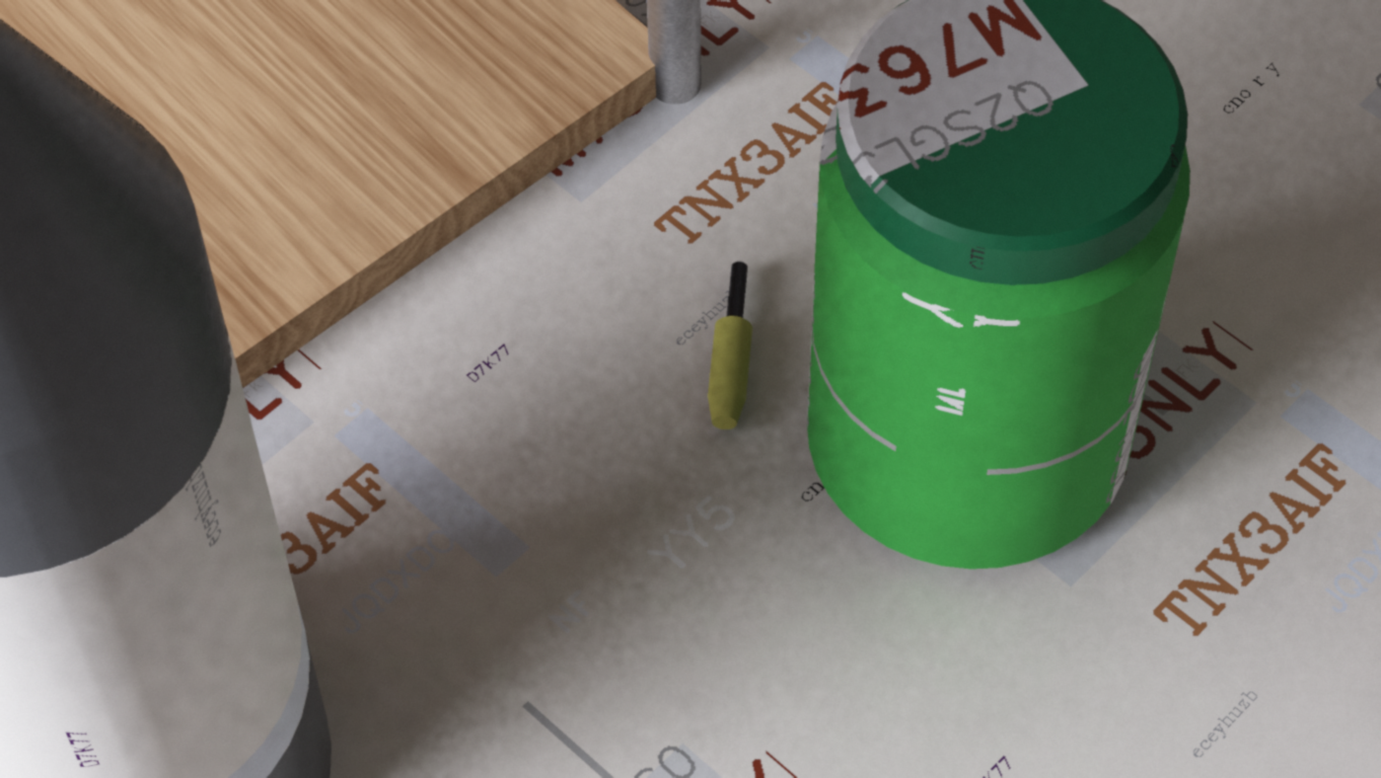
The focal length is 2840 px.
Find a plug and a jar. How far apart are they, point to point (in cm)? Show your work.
Plug: pixel (730, 355), depth ≈ 65.7 cm
Jar: pixel (991, 272), depth ≈ 54.0 cm
Offset in the image plane ≈ 5.0 cm
Depth offset = 65.7 − 54.0 = 11.7 cm
Straight-line distance = √(offset in the image plane² + depth offset²) = √(5.0² + 11.7²) = 12.7 cm
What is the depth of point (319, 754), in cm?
59.6
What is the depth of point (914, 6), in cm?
56.4
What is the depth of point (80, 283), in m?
0.430
